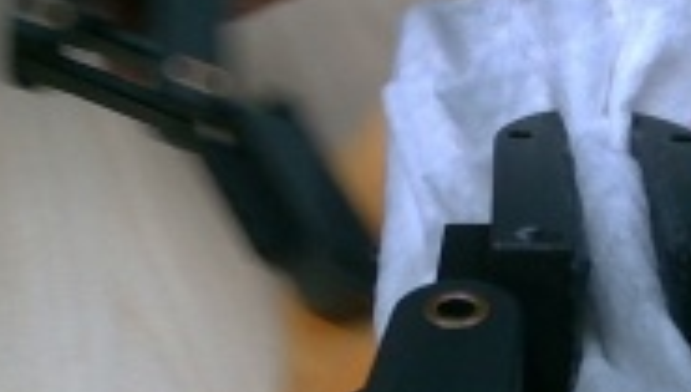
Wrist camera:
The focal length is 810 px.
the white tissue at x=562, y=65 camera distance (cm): 11.6
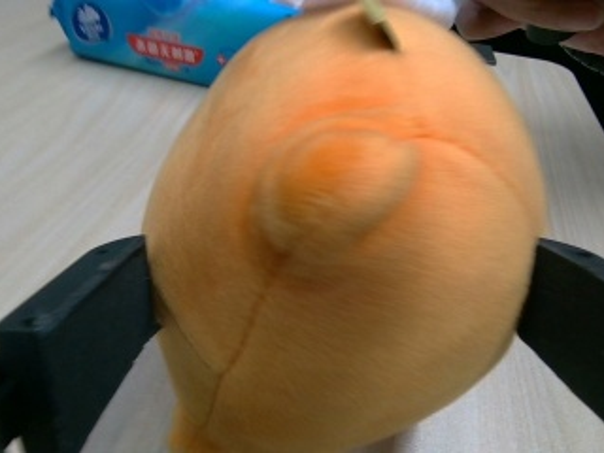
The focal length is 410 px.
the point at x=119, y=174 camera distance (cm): 22.8
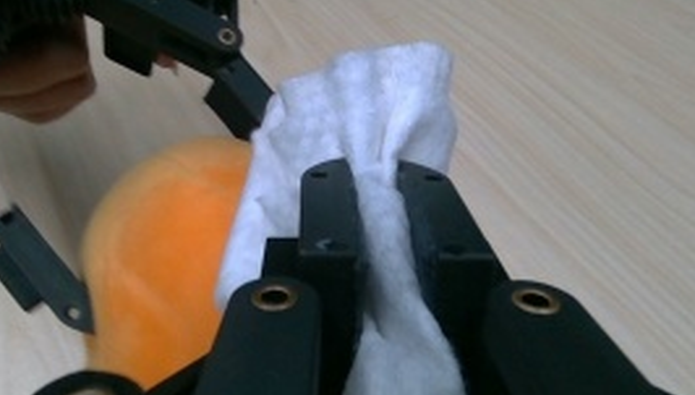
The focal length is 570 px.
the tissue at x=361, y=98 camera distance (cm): 13.4
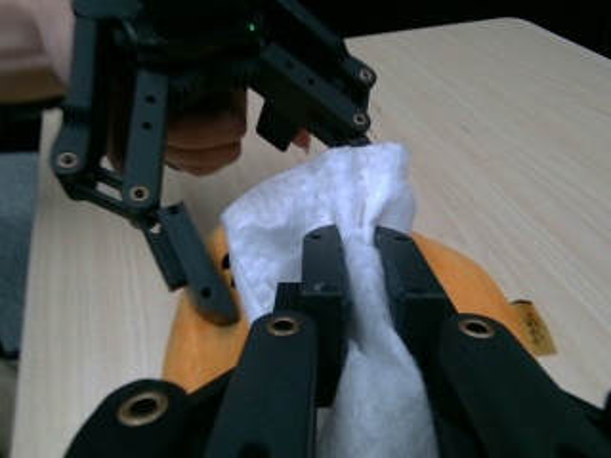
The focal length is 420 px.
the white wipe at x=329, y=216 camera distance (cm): 11.5
